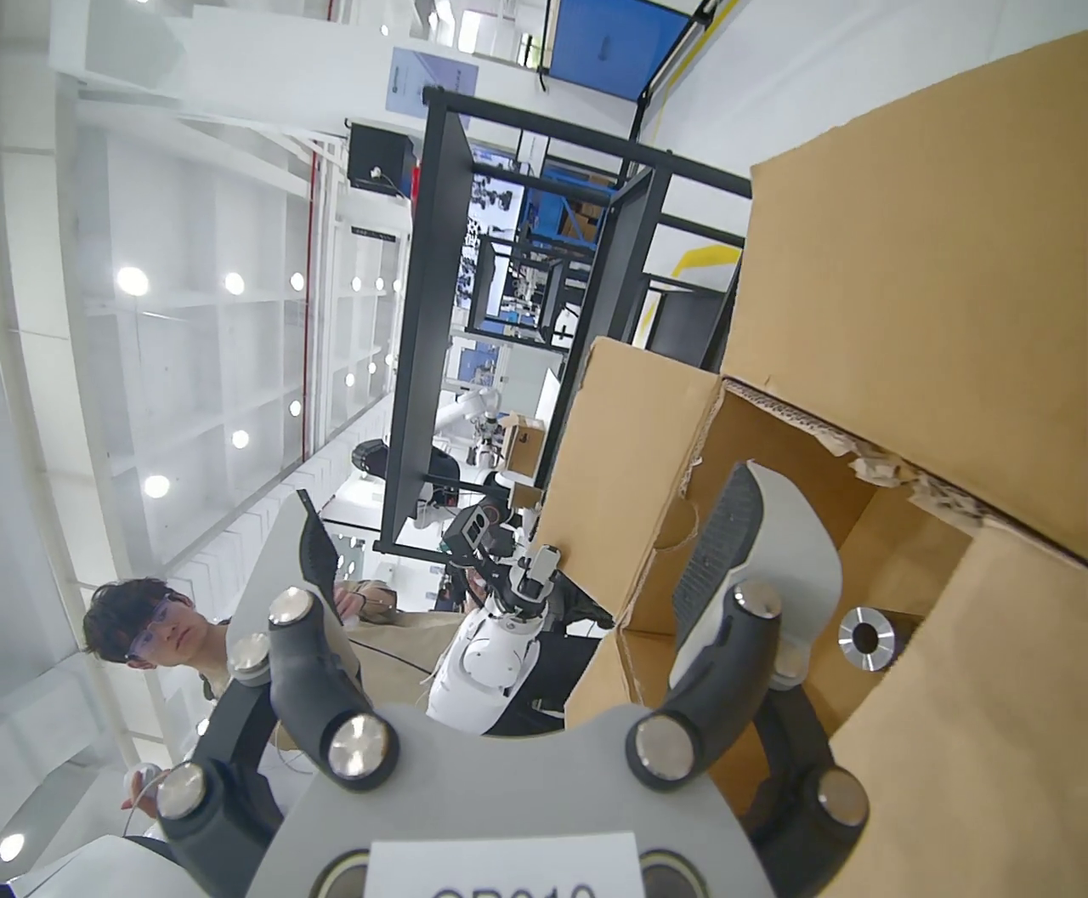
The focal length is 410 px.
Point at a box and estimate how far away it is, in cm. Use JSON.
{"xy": [523, 440], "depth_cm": 173.7}
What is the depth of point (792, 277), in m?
0.191
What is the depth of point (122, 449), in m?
2.980
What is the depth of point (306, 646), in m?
0.072
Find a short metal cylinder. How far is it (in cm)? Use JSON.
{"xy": [874, 637], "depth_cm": 23.9}
